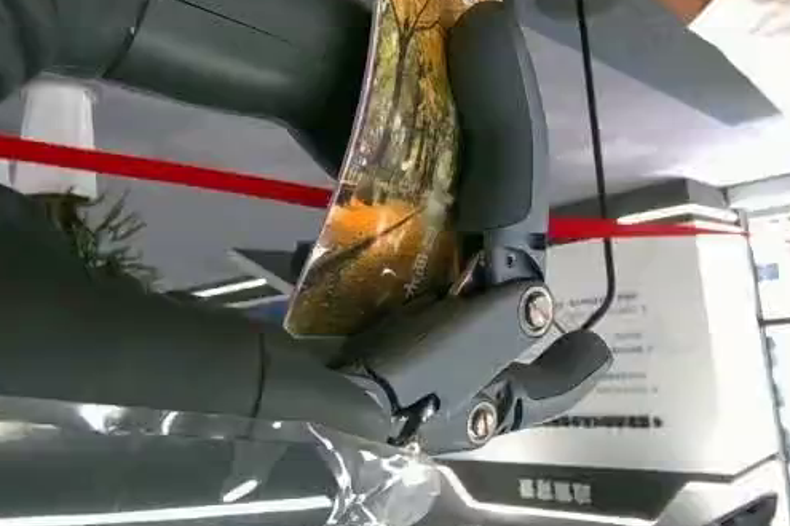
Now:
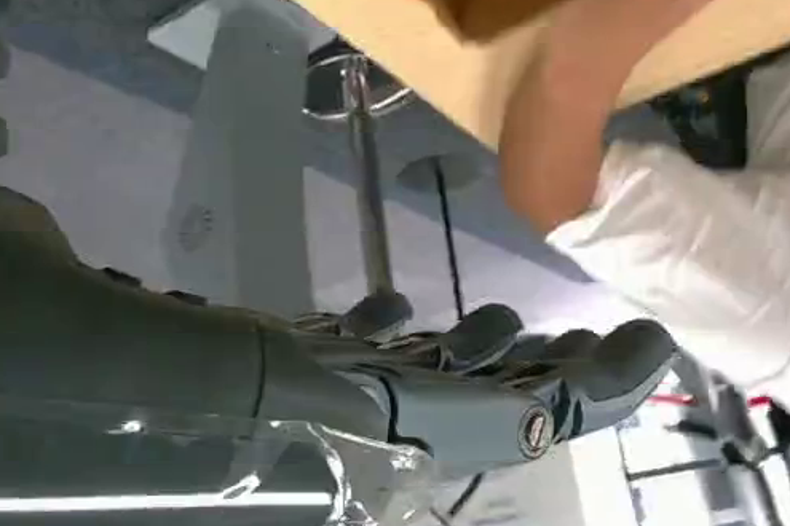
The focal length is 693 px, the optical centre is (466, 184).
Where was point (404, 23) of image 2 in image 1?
out of view
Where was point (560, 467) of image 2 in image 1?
[691, 307]
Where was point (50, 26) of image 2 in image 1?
out of view
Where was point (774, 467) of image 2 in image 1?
out of view
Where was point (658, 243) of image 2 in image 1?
out of view
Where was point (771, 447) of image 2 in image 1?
out of view
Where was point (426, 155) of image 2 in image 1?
out of view
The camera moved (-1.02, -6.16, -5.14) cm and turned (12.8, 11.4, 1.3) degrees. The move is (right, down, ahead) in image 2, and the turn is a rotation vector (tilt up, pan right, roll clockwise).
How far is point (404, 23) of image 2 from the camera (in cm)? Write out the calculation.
Match in image 1: out of view, so can't triangulate
Estimated depth ≈ 47.1 cm
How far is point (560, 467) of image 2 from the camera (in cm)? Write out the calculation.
Match in image 1: (691, 307)
Lens distortion: small
With the camera's turn undone = (691, 307) rotated by (-12.8, -11.4, -1.3) degrees = (560, 463)
Shift in y = 463 - 467 = -4 px, too small to triangulate
Estimated depth ≈ 474.0 cm
